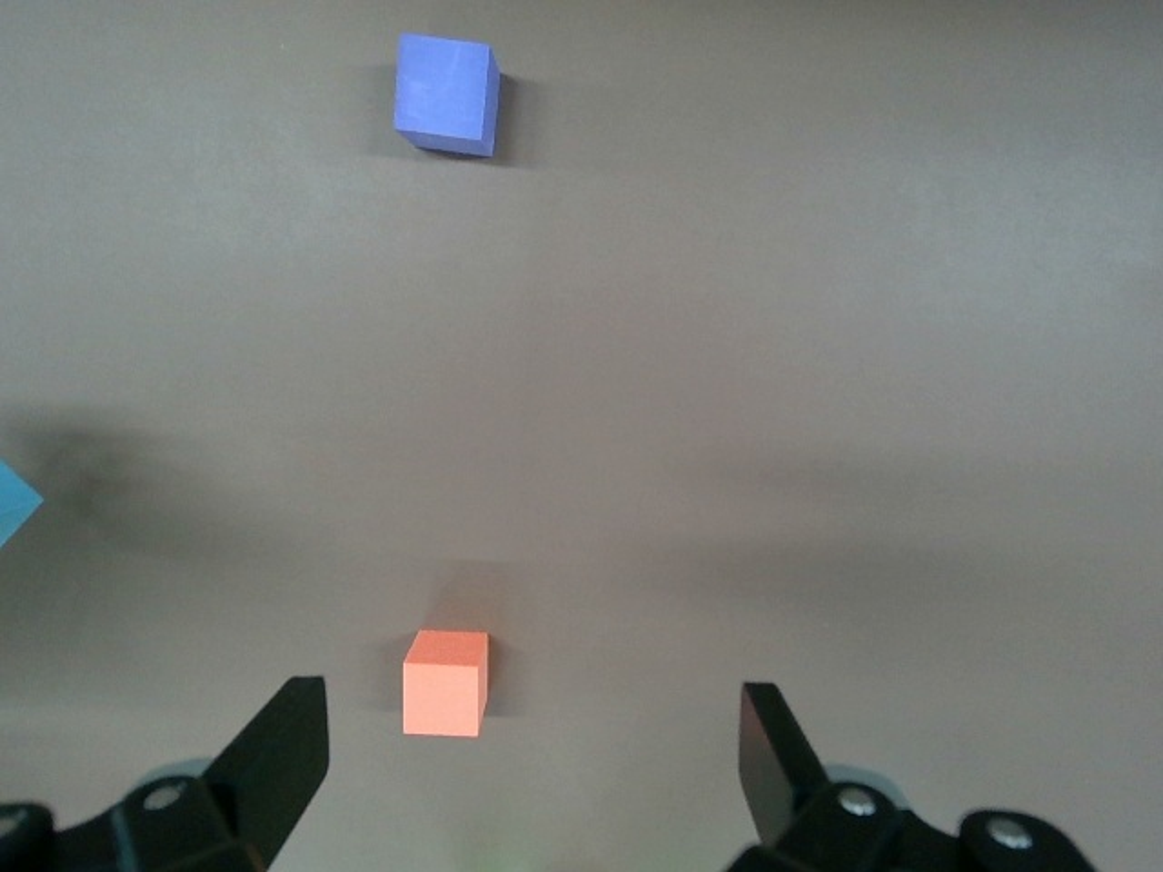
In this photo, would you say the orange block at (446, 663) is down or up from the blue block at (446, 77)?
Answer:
down
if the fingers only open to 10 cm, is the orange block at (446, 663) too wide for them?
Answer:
no
